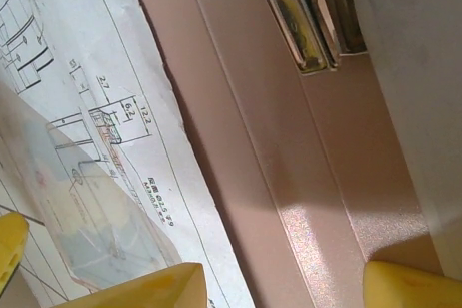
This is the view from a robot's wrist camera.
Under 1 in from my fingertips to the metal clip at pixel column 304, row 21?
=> no
